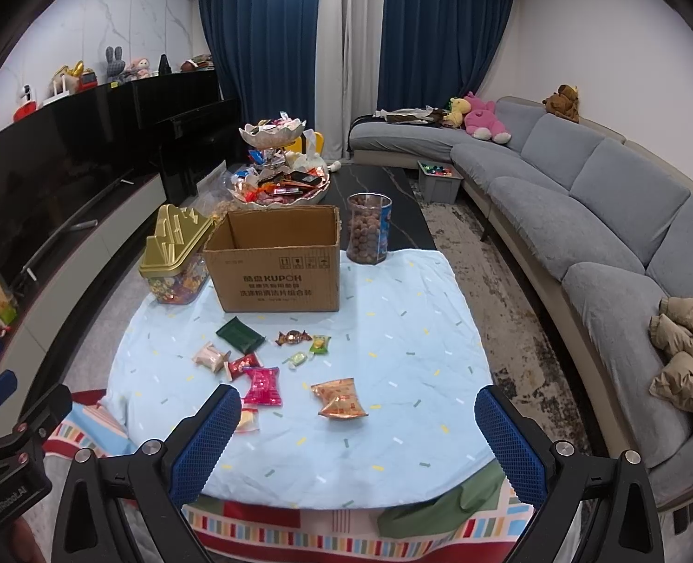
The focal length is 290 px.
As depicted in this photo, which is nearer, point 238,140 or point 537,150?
point 537,150

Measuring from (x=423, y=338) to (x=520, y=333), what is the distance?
77.0cm

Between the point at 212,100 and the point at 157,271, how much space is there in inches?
107.40

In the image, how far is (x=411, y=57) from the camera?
2.039m

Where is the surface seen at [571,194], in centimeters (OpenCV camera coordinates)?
(129.8, -54.0, 123.5)

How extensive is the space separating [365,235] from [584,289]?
2.316 ft

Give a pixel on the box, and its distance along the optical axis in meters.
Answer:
[278, 271], 0.472 meters

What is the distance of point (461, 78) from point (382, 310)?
110.46 inches

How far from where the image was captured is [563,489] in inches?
1.65

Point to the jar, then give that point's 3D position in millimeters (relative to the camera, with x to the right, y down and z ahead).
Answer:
(369, 234), at (50, -101, 615)

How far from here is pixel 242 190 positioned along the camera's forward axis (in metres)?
0.753

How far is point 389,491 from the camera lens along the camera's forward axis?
294 millimetres

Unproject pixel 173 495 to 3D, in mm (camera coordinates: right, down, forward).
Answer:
(-49, 57, 51)

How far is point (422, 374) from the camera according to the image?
435 mm

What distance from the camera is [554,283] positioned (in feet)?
2.772

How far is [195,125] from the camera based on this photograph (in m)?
1.654

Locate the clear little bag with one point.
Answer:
(248, 419)

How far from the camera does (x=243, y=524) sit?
326mm

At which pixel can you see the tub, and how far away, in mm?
(175, 255), 511 mm

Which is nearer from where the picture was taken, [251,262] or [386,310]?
[251,262]

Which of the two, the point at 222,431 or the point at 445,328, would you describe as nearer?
the point at 222,431

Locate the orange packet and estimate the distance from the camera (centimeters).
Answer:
(340, 396), 36.7 centimeters
